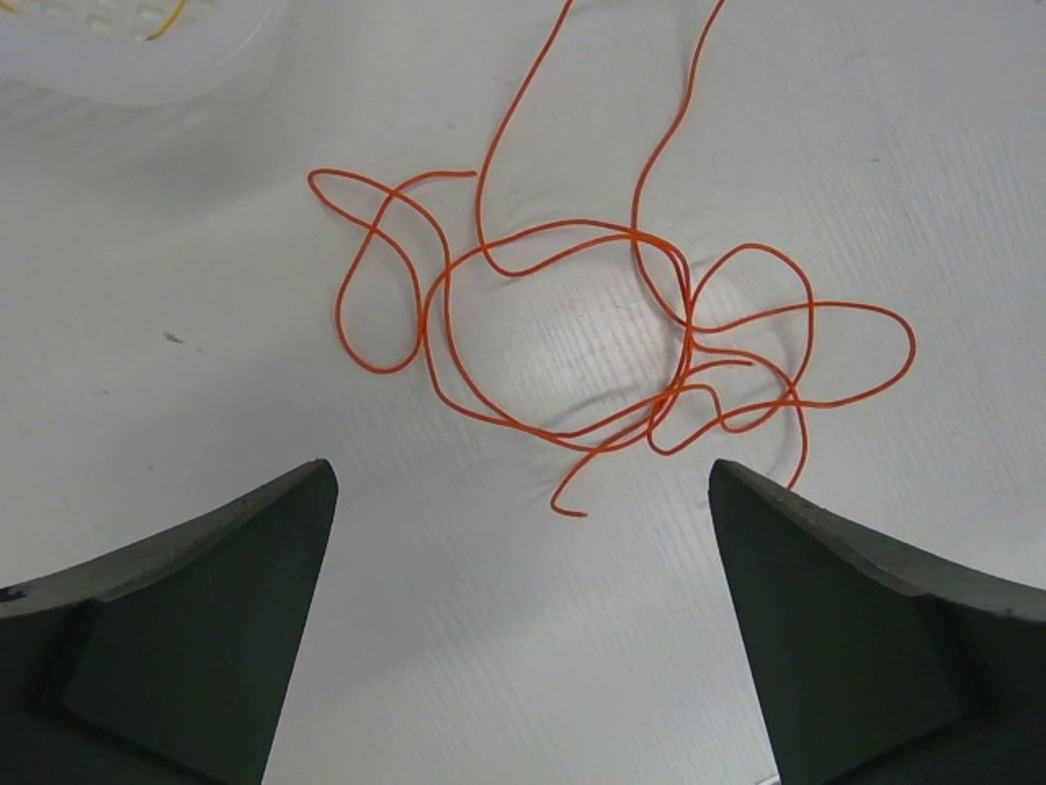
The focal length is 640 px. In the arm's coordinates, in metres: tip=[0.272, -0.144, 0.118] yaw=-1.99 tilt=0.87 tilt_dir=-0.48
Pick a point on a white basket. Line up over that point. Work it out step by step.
White basket: pixel (95, 89)
Going straight down, the gripper lands at: (482, 447)
Offset right in the image ≈ -0.143 m
Offset up in the image ≈ 0.138 m
Image right, in the arm's axes = (cos(yaw), sin(yaw)) = (cos(-1.99), sin(-1.99)) = (-0.407, -0.913)
Image up, in the arm's axes = (-sin(yaw), cos(yaw)) = (0.913, -0.407)
Move = offset right · image right + offset up · image up = -0.143 · (-0.407, -0.913) + 0.138 · (0.913, -0.407) = (0.184, 0.074) m
New position = tip + move = (0.272, -0.144) + (0.184, 0.074) = (0.456, -0.070) m
Length of the move = √(0.184² + 0.074²) = 0.198 m
Lined up to begin with (within 0.02 m)? 0.198 ≥ 0.02, so no
